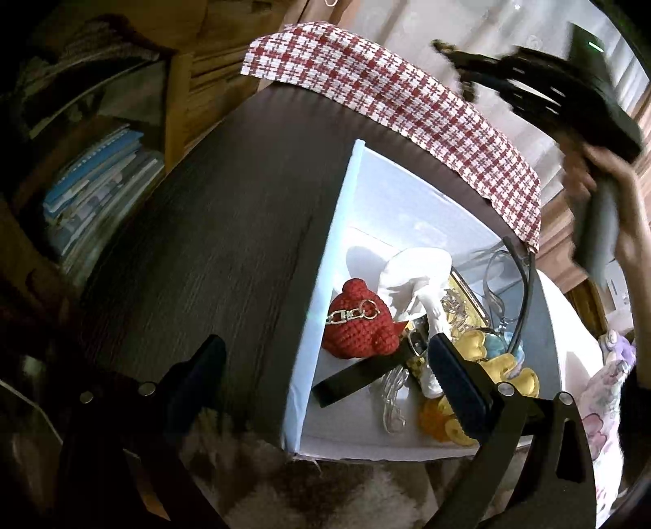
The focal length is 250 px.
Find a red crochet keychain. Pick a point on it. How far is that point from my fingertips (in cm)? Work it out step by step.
Where the fingertips would meet: at (323, 333), depth ≈ 13.1 cm
Red crochet keychain: at (358, 322), depth ≈ 10.5 cm
Forward = object depth - fingertip depth = 10.5 - 13.1 = -2.6 cm
Right of the fingertips ≈ 1.5 cm
Down from the fingertips ≈ -1.2 cm
Straight-line distance = √(forward² + right² + down²) = √((-2.6)² + 1.5² + (-1.2)²) = 3.2 cm
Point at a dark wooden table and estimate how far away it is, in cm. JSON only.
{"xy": [212, 228], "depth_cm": 14.8}
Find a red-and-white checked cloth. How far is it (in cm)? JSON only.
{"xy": [391, 94], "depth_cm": 32.4}
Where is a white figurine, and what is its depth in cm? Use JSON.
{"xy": [419, 281], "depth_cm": 13.6}
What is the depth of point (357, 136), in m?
0.299
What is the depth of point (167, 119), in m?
0.273
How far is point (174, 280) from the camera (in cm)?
12.2
